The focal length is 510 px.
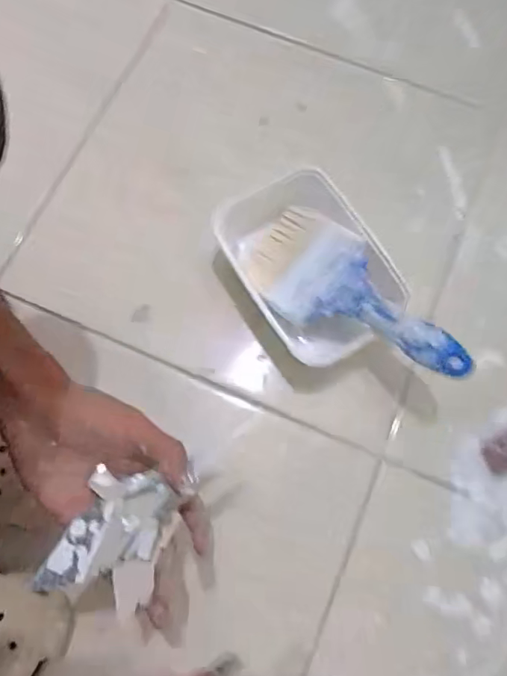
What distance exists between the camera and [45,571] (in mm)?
318

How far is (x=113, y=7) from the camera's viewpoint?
2.009ft

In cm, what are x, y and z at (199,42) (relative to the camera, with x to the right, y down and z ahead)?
(-6.2, -34.3, 59.6)

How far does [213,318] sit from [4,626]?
0.292 meters

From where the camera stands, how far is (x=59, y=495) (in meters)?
0.327

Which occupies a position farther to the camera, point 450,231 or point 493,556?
point 450,231

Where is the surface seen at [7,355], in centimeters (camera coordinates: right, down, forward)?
(-15.9, 1.1, 33.0)

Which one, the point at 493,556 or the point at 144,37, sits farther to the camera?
the point at 144,37

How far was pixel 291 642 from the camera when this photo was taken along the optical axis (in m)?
0.416

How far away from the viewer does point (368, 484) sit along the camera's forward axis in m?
0.457

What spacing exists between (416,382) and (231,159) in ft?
0.990

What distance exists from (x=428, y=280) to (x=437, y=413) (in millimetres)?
134

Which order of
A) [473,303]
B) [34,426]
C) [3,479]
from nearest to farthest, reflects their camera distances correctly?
[34,426], [3,479], [473,303]

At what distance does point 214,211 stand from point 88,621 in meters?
0.387

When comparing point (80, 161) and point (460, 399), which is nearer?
point (460, 399)

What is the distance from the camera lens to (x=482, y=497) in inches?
17.78

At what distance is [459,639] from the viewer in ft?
1.364

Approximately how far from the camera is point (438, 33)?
0.642m

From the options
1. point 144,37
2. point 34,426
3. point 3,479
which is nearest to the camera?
point 34,426

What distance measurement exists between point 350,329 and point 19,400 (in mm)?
262

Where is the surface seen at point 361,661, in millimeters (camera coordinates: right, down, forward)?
(87, 260, 412)

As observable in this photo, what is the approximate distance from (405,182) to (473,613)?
0.411 metres

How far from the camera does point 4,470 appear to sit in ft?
1.331
